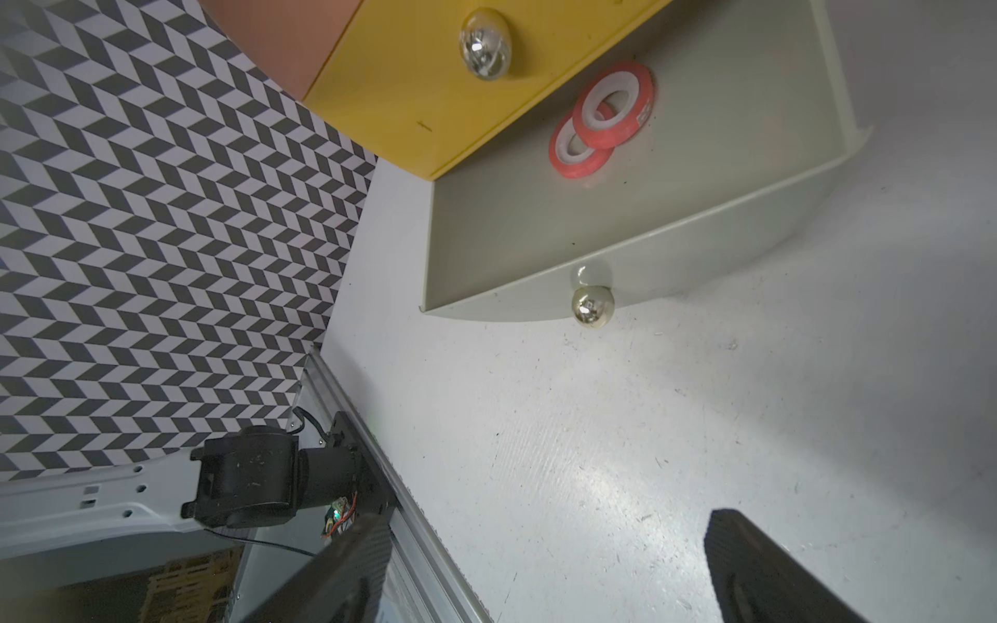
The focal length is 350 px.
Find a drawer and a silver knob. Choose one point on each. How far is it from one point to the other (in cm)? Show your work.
Drawer: pixel (725, 118), depth ≈ 17.3 cm
Silver knob: pixel (486, 40), depth ≈ 13.1 cm
Difference in the image plane ≈ 11.5 cm
Depth difference = 17.3 − 13.1 = 4.2 cm
Straight-line distance = √(difference in the image plane² + depth difference²) = √(11.5² + 4.2²) = 12.2 cm
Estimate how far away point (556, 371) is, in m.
0.25
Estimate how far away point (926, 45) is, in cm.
15.5
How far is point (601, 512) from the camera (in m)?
0.22
